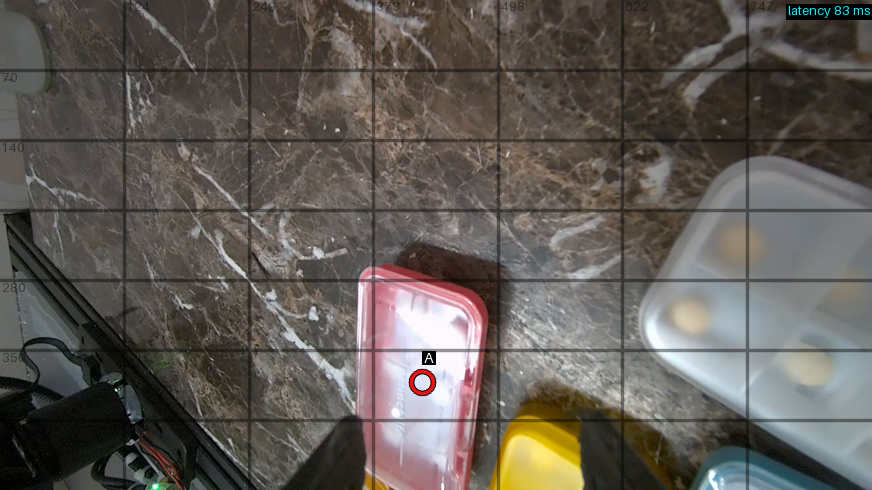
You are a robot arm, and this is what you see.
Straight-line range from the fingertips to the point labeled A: 7.7 centimeters.
